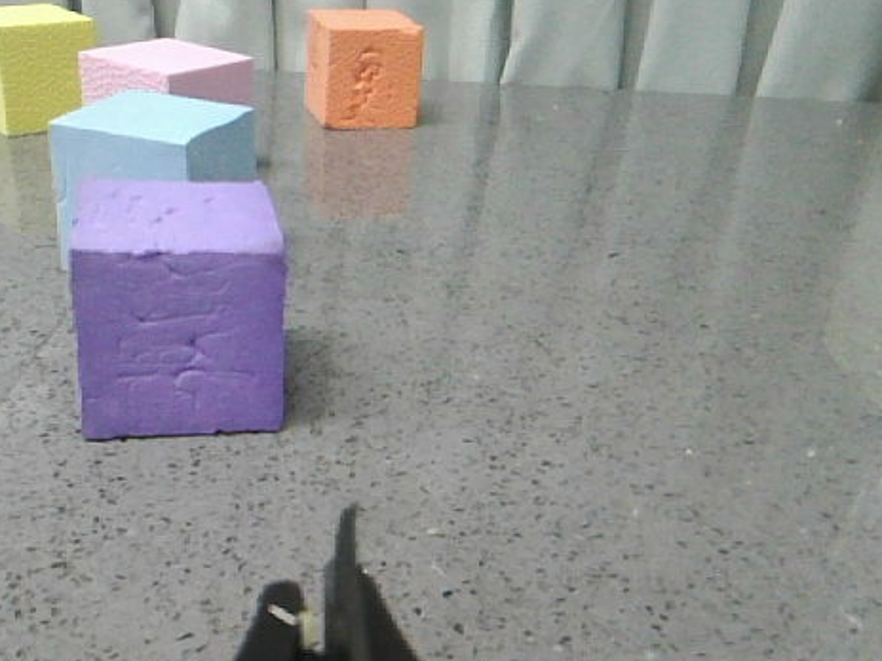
**Question:** In the image, should the purple cube at (177, 263) move up or down to reach the blue block at (139, 135)? Return JSON.
**Answer:** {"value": "up"}

**Question:** Suppose the gripper extends 100 millimetres forward. Do the fingertips end up beyond the point level with the blue block at (139, 135)? Return JSON.
**Answer:** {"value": false}

**Question:** is the purple cube at (177, 263) on the left of the claw? Return JSON.
**Answer:** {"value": true}

**Question:** Is the blue block at (139, 135) positioned on the left of my jaws? Return JSON.
**Answer:** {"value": true}

**Question:** Quick check: if the gripper pushes 190 millimetres straight ahead, do the fingertips go beyond the purple cube at (177, 263)? Return JSON.
**Answer:** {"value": true}

